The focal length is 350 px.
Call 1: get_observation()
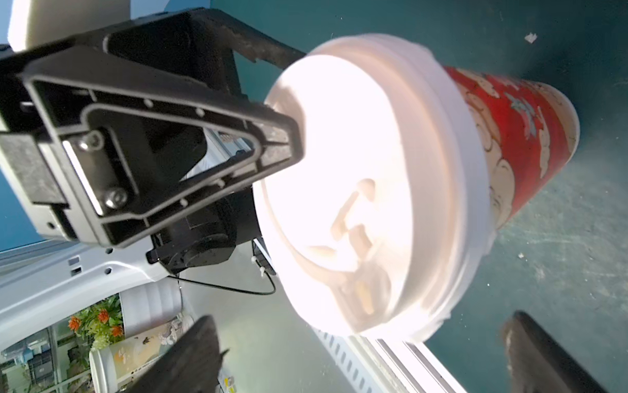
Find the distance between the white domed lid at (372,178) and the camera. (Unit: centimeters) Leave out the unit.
9.4
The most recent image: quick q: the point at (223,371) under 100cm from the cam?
Yes.
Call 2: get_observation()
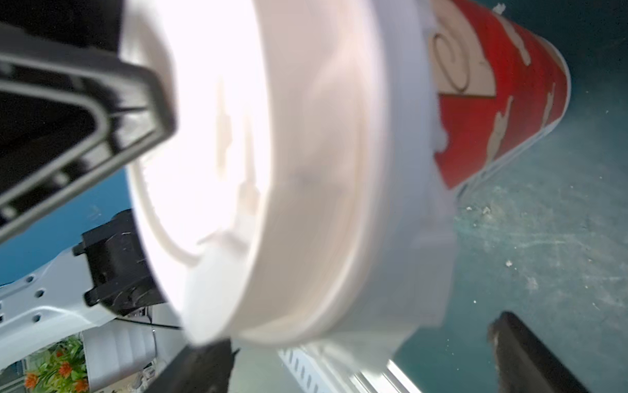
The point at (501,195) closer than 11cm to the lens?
No.
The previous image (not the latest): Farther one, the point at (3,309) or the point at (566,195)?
point at (3,309)
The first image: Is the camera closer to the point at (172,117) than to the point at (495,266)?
Yes.
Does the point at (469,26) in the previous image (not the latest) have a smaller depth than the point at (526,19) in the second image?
No.
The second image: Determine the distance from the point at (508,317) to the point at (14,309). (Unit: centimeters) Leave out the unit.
40.2
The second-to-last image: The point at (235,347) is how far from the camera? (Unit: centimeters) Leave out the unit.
69.5
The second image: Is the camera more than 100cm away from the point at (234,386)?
No.
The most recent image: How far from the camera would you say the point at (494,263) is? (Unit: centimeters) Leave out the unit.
21.4
